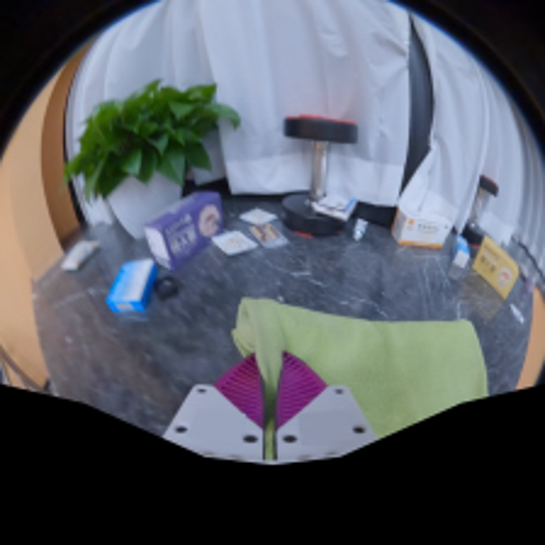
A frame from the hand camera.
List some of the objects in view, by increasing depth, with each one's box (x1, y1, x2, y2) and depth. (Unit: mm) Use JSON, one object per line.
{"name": "potted green plant", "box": [63, 80, 241, 238], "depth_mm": 290}
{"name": "blue box", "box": [107, 258, 158, 314], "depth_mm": 310}
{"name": "black round object", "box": [153, 277, 178, 299], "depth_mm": 335}
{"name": "black round object", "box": [285, 117, 358, 144], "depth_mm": 342}
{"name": "purple box", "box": [144, 192, 224, 270], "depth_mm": 375}
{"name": "white and orange box", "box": [392, 209, 453, 248], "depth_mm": 432}
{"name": "small card", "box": [212, 231, 258, 255], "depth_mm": 446}
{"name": "black adjustable stool", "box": [282, 114, 358, 236], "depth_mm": 450}
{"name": "black round object", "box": [282, 192, 345, 236], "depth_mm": 454}
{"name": "small card", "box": [251, 224, 287, 248], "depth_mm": 474}
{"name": "small card", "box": [241, 209, 277, 224], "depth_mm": 548}

